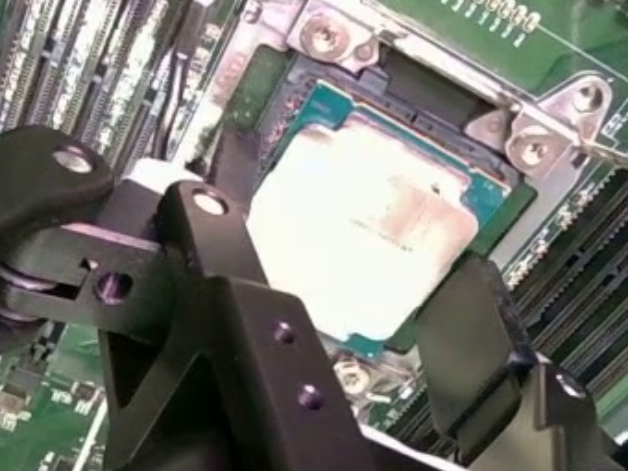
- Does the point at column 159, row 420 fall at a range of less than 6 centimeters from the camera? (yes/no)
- No.
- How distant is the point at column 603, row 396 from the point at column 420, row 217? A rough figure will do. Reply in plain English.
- I'd say 8 centimeters.
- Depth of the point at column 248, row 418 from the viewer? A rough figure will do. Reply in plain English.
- The depth is 8 centimeters.
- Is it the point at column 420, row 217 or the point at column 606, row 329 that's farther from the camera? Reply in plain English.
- Farther: the point at column 606, row 329
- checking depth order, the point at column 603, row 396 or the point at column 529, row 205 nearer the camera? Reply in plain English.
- The point at column 529, row 205, I think.
